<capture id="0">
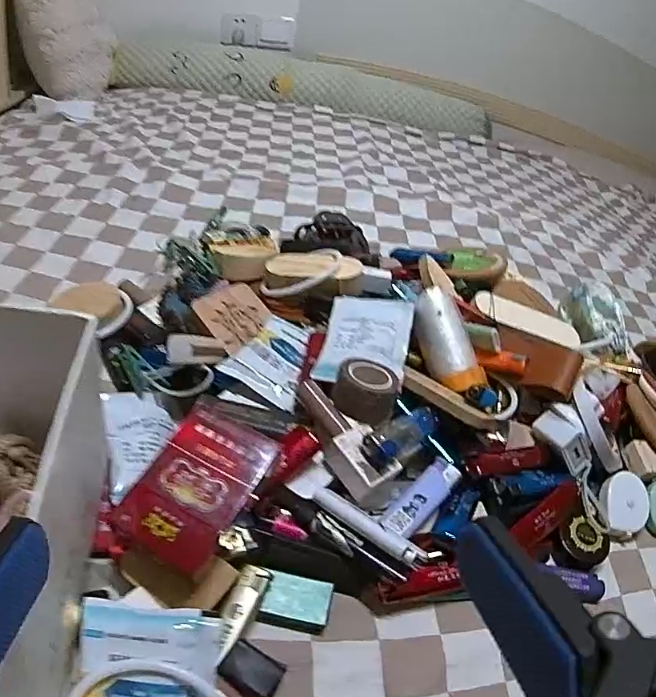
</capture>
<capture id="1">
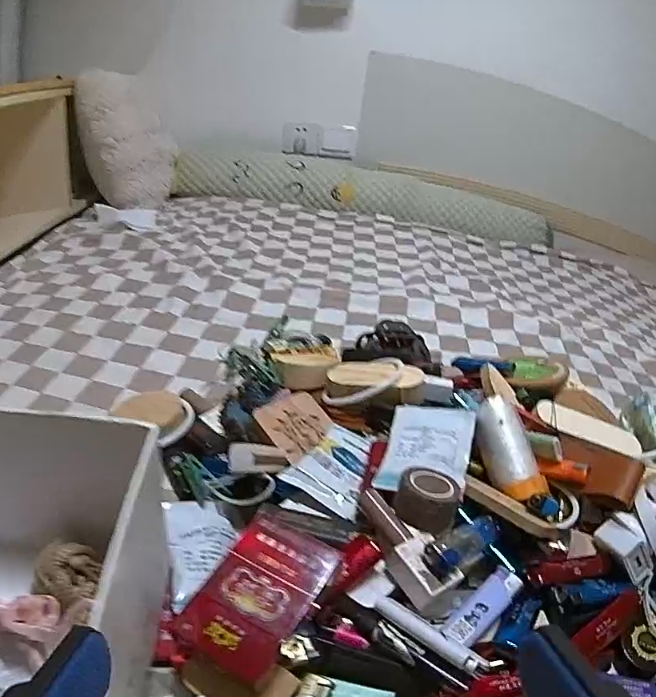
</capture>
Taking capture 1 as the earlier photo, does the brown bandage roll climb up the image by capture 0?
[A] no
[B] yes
[B] yes
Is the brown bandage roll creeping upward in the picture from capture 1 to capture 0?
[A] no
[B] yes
[B] yes
